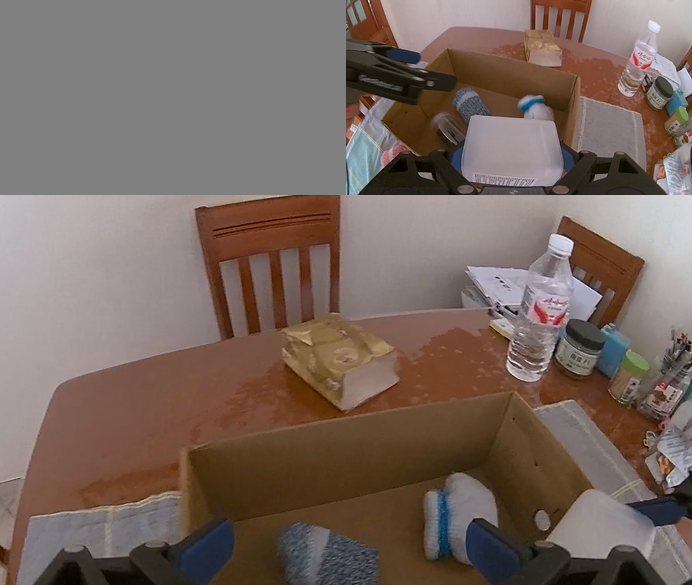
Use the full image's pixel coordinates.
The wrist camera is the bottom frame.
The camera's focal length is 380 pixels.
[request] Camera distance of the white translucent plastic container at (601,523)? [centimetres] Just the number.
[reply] 17.0
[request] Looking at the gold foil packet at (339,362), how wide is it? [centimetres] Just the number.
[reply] 9.4
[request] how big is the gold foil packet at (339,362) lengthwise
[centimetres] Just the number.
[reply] 13.3
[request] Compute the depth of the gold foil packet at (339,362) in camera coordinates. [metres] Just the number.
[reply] 0.415
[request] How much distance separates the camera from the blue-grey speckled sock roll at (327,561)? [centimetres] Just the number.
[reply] 26.5
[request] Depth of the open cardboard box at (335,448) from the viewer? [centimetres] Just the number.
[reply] 29.0
